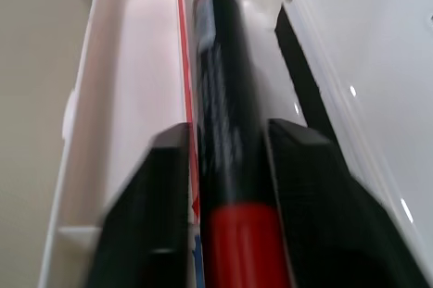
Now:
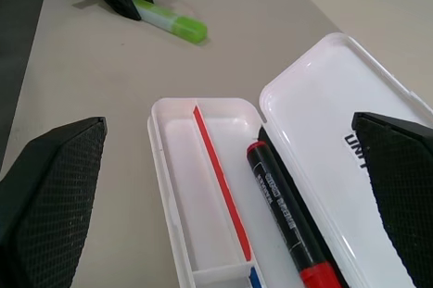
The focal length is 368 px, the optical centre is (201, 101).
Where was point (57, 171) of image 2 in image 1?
on the gripper
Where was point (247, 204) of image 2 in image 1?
hidden
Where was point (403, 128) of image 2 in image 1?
on the gripper
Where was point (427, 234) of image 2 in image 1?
on the gripper
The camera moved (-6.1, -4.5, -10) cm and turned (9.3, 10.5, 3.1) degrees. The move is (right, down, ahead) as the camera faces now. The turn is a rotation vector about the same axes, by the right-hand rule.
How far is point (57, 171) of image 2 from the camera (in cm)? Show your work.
Same point in image 1: it moves with the camera, so can't triangulate
Depth by eye: about 6.8 cm
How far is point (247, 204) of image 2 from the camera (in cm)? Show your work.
Same point in image 1: hidden, so can't triangulate
Depth by eye: about 25.7 cm
